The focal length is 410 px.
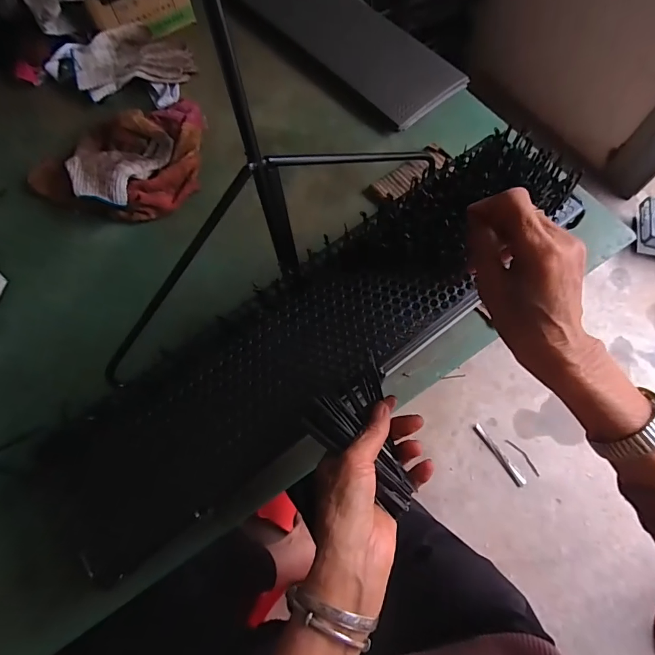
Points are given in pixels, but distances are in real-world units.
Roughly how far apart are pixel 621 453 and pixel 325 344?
0.257 metres

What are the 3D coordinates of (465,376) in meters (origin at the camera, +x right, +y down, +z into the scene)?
(0.372, 0.132, 1.091)

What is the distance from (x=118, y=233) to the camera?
0.552 meters

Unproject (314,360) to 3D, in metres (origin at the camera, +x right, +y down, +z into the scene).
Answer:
(-0.013, 0.034, 0.410)

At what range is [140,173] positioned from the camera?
0.548m

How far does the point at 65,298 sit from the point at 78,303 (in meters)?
0.016

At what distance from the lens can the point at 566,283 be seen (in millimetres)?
270

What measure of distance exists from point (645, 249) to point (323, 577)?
54.31 inches

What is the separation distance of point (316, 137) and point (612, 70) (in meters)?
1.166

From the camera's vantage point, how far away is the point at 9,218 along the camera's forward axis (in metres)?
0.565

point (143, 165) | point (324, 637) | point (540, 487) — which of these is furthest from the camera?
point (540, 487)

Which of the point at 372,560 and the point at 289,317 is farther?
the point at 289,317

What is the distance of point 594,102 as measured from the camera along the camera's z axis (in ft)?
4.327

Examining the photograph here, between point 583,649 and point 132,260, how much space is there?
3.937ft

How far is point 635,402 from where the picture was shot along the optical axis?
28.7cm

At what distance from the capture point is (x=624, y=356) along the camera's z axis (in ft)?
3.662

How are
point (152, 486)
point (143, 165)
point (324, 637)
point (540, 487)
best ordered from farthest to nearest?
point (540, 487) > point (143, 165) > point (152, 486) > point (324, 637)

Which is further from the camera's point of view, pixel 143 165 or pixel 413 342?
pixel 143 165

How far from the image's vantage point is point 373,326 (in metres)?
0.415

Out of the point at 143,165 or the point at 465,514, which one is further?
the point at 465,514

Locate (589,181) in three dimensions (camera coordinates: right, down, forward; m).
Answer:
(0.867, -0.484, 1.341)

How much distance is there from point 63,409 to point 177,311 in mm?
235

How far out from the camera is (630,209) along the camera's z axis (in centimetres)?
127.0
